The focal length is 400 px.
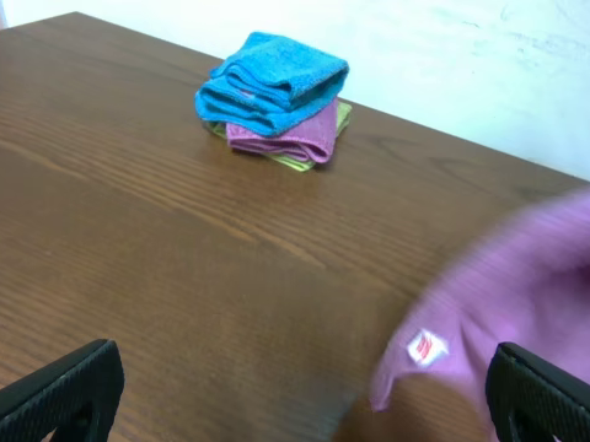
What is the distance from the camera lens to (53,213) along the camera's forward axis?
1.025 feet

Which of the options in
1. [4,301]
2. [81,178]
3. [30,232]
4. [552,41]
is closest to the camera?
[4,301]

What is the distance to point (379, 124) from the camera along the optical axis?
1.825 feet

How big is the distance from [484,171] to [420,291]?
0.266m

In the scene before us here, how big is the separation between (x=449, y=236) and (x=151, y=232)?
0.911ft

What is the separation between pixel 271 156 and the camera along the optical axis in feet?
1.388

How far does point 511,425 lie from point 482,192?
439 mm

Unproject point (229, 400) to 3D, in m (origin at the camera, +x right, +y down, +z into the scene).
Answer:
(-0.038, 0.104, 0.231)

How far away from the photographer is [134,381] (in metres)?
0.229

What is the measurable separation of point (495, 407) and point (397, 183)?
0.376m

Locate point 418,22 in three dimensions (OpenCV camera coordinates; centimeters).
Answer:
(17.1, -27.4, 54.6)

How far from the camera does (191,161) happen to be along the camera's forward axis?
400 millimetres

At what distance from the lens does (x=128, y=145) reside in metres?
0.400

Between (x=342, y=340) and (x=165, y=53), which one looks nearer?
(x=342, y=340)

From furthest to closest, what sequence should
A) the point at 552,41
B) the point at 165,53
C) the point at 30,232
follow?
the point at 165,53, the point at 552,41, the point at 30,232

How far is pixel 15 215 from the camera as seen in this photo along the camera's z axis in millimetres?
302

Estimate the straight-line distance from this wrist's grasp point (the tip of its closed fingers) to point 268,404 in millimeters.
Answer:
159

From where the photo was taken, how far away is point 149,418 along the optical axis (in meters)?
0.216

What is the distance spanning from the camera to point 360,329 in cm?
28.8

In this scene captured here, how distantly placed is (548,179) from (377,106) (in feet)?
0.868

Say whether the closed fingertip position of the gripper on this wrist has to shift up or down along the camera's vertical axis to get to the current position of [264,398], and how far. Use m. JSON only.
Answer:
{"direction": "down", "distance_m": 0.072}

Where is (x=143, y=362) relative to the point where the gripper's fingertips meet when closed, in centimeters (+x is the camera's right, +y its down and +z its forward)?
(-9.1, 5.1, 14.3)

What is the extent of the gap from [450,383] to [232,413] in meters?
0.147

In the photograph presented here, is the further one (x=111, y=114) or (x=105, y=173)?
(x=111, y=114)

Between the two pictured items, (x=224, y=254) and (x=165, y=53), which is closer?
(x=224, y=254)

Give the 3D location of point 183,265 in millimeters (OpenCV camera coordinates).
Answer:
(-83, 34, 300)

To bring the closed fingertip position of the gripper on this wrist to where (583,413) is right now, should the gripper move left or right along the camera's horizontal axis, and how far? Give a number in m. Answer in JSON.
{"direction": "right", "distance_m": 0.046}
